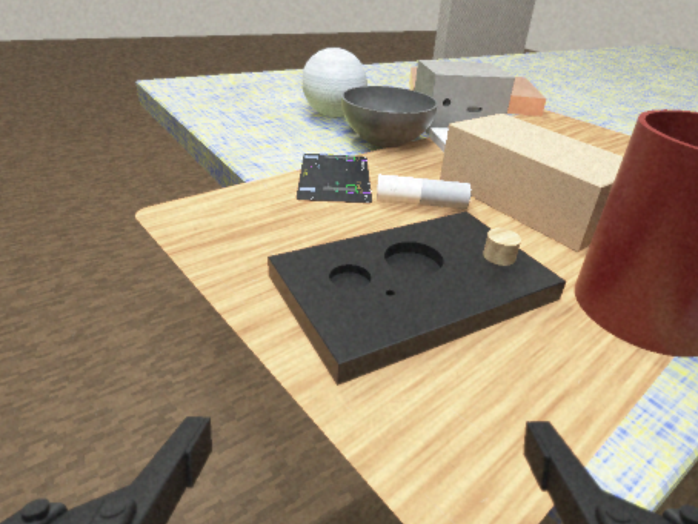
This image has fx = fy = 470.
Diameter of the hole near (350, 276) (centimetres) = 2cm
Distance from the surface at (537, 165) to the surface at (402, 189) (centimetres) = 9cm
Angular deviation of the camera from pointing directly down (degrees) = 56 deg
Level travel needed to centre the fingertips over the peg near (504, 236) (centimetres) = 16cm
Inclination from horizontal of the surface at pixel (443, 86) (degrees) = 90 deg
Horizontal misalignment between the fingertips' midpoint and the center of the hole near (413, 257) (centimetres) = 13cm
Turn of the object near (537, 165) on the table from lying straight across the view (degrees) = 54 deg
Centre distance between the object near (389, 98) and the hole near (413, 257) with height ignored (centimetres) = 21cm
